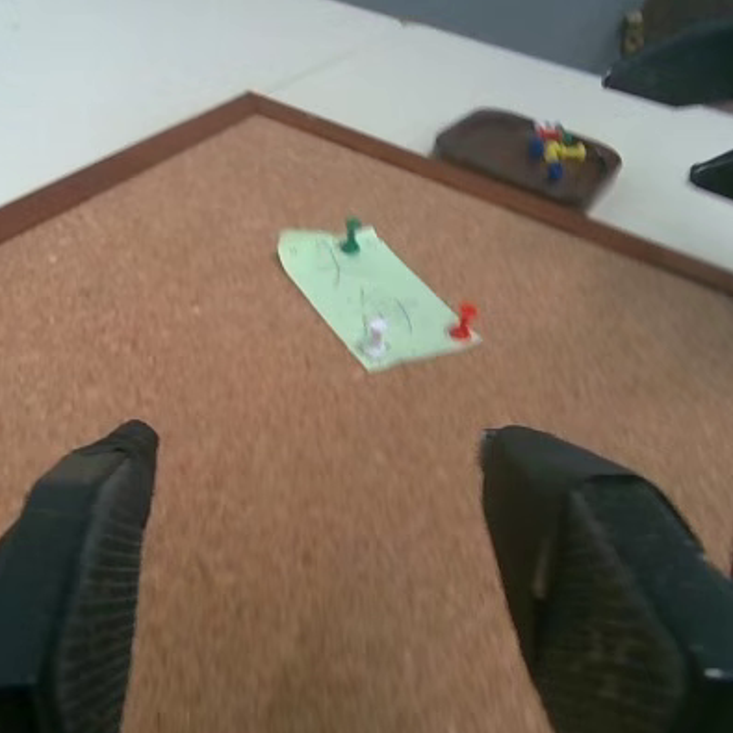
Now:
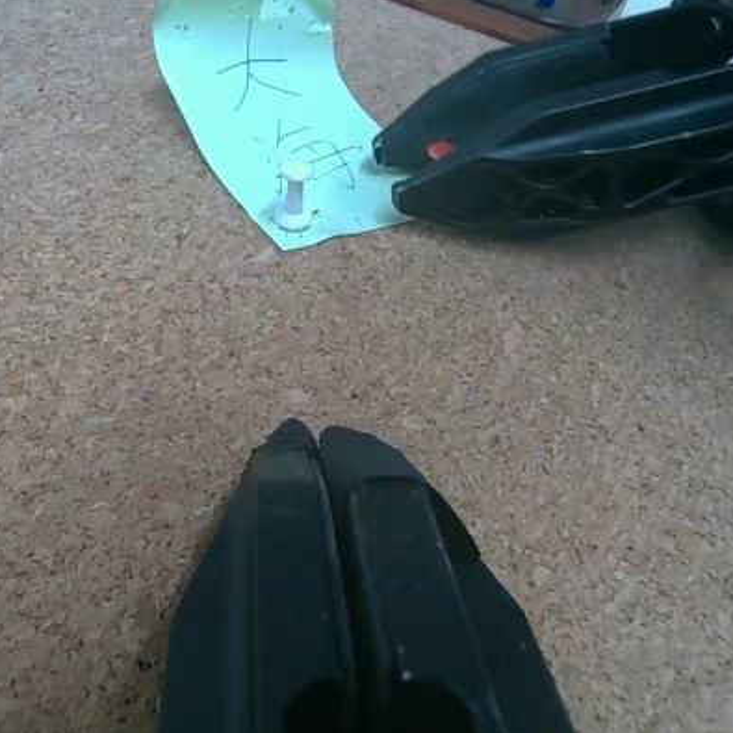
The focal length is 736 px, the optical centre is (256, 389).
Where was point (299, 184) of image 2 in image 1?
[377, 329]
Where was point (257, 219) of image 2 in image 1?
[352, 351]
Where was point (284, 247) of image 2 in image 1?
[369, 368]
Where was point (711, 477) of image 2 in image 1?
hidden
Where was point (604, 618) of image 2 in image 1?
hidden
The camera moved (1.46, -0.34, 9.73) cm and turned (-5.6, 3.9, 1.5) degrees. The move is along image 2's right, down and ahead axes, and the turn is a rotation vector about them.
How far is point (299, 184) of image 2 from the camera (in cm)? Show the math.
Match in image 1: (377, 329)
Lens distortion: small
Corrected for the turn = (377, 329) rotated by (5.6, -3.9, -1.5) degrees = (325, 254)
Parallax in y = 254 - 184 = 70 px
Pixels from centre = 254 - 389 = -135 px
Depth = (focal length · move down - pixels from centre · move ahead) / parallax = (736 · (-0.34) - (-135) · 9.73) / 70 = (-250.24 - (-1313.55)) / 70 = 1063.31 / 70 = 15.2 cm
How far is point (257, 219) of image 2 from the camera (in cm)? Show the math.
Match in image 1: (352, 351)
Lens distortion: small
Corrected for the turn = (352, 351) rotated by (5.6, -3.9, -1.5) degrees = (300, 277)
Parallax in y = 277 - 219 = 58 px
Pixels from centre = 277 - 389 = -112 px
Depth = (focal length · move down - pixels from centre · move ahead) / parallax = (736 · (-0.34) - (-112) · 9.73) / 58 = (-250.24 - (-1089.76)) / 58 = 839.52 / 58 = 14.5 cm
